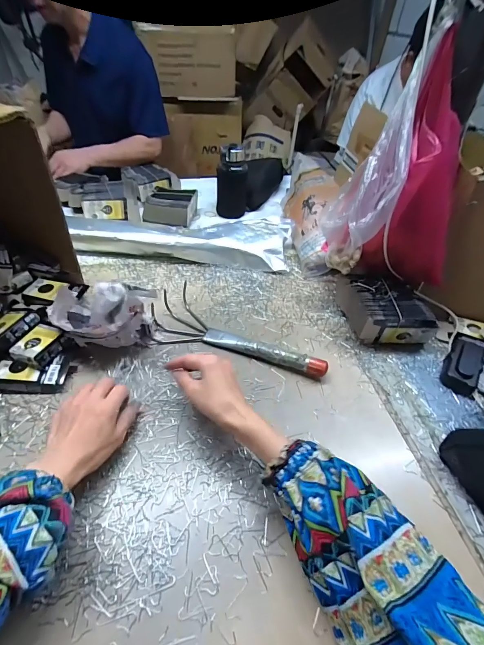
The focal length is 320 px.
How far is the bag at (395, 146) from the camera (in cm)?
45.5
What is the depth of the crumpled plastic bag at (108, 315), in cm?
51.4
